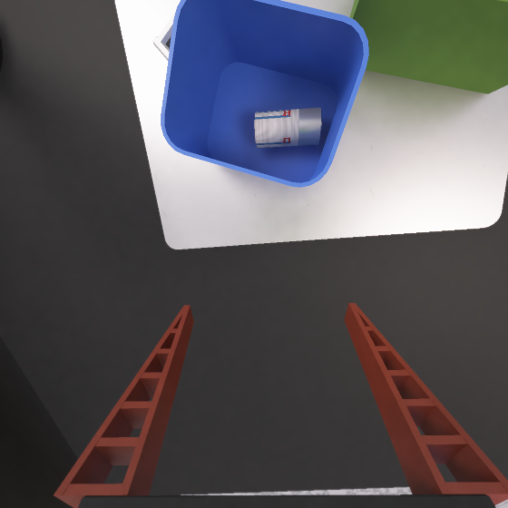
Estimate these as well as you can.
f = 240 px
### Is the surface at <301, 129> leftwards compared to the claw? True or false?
false

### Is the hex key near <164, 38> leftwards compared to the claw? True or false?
true

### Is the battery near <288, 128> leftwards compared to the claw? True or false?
false

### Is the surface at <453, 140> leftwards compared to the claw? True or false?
false

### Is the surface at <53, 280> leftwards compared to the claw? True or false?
true

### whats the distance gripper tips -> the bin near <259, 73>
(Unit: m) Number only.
0.190

